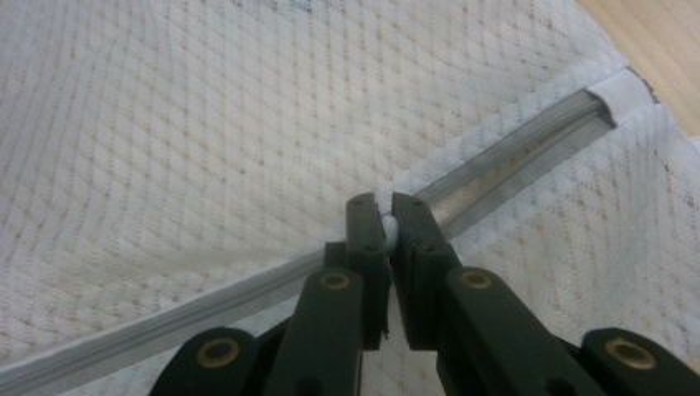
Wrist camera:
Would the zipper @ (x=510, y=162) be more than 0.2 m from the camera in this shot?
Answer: No
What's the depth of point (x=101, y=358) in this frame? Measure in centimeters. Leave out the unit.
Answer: 9.7
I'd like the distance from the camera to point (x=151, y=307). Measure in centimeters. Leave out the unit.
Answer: 10.2
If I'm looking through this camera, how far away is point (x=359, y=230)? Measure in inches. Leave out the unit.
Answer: 3.2
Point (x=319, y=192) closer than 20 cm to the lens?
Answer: Yes
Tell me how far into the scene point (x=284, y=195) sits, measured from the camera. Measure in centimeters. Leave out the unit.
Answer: 11.7
